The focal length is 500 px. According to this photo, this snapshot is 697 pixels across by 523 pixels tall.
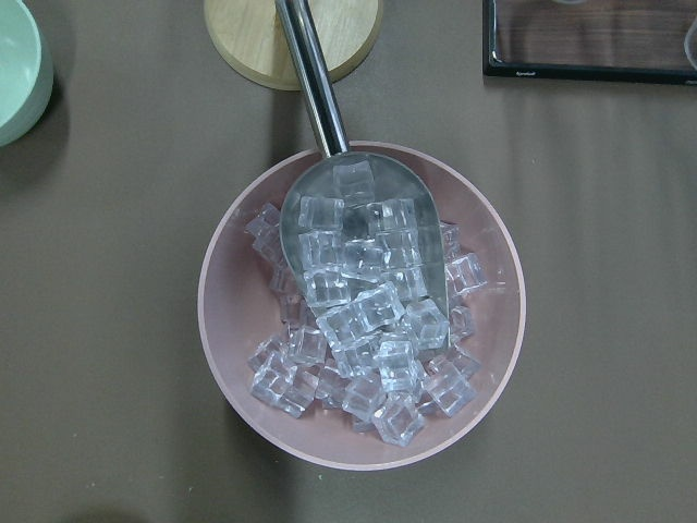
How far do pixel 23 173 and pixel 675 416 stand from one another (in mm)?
559

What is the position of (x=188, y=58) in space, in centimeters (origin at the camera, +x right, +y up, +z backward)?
(-13.6, 17.0, -42.5)

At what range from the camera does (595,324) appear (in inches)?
15.96

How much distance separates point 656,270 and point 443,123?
0.696ft

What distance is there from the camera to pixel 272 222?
1.124 ft

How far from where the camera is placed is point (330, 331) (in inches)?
12.49

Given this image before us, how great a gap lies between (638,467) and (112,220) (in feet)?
1.51

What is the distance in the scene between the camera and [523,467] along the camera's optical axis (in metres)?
0.39

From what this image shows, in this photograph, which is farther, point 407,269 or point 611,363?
point 611,363

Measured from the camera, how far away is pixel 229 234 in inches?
12.65

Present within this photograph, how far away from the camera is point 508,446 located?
39.2cm

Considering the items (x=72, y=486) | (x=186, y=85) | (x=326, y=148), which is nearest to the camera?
(x=326, y=148)

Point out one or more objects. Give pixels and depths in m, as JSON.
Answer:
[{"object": "ice bowl", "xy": [363, 312], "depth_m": 0.313}]

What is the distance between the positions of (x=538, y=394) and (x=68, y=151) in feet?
1.40

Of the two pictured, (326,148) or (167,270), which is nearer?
(326,148)

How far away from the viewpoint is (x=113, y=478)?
14.99 inches

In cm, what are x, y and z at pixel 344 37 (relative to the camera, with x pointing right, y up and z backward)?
(-0.4, 18.5, -41.8)

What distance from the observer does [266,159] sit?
1.366ft
